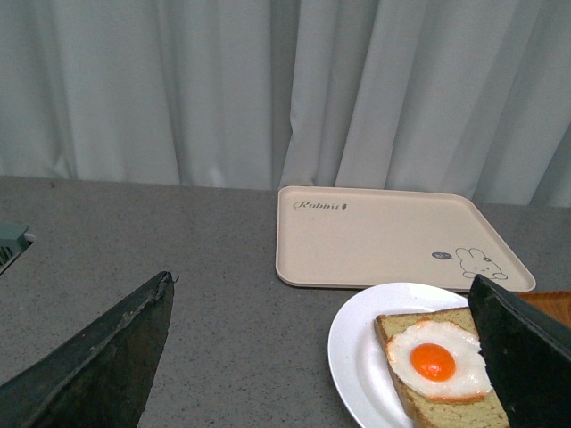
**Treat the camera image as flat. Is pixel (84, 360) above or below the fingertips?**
below

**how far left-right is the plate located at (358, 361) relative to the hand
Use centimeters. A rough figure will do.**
7 cm right

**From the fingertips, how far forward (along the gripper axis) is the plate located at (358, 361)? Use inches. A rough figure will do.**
about 7 in

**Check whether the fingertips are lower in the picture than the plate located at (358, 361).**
no

